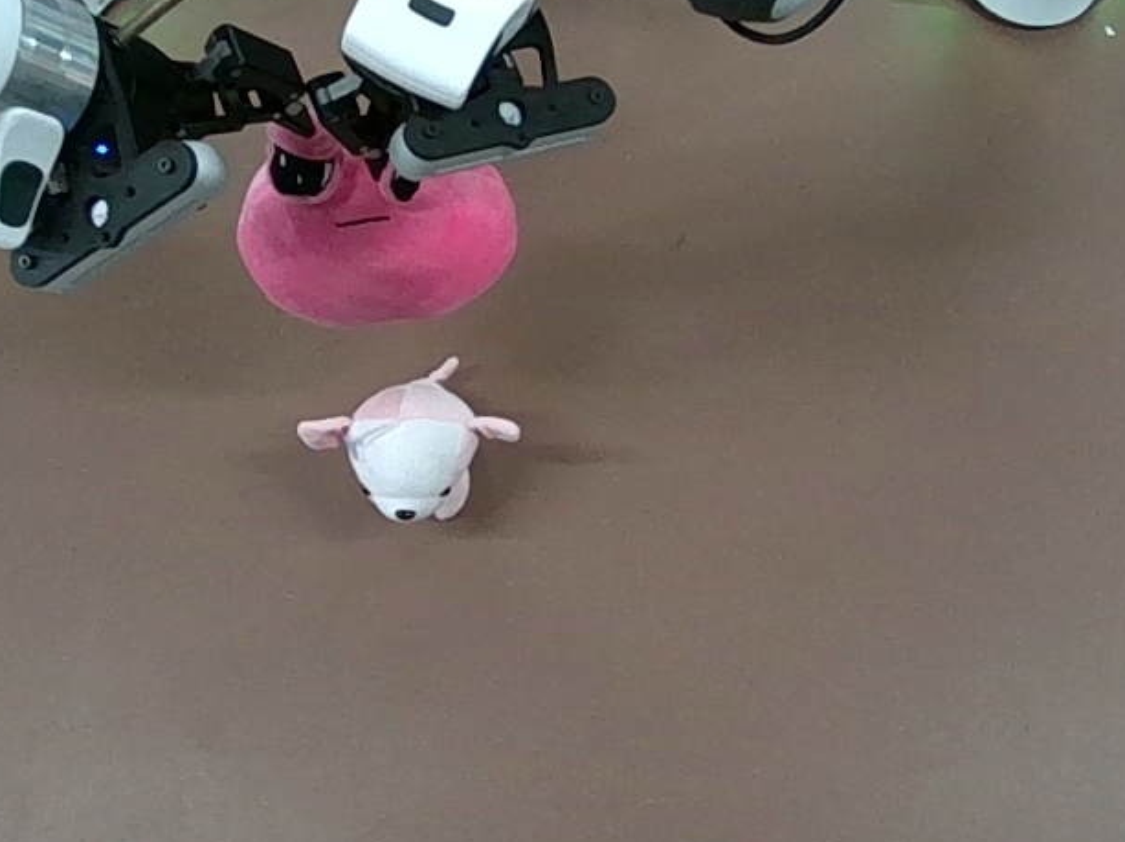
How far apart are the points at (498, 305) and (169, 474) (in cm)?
34.7
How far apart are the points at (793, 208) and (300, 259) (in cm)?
57.8
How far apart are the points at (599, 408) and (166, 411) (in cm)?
40.9
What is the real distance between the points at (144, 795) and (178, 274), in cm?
48.9
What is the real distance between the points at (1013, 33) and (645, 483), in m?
0.639
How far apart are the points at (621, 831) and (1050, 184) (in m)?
0.755
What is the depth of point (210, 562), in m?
1.095
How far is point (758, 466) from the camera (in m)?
1.114
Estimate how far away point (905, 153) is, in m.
1.231
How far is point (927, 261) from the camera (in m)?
1.184
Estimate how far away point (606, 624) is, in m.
1.064
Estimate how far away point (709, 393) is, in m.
1.140
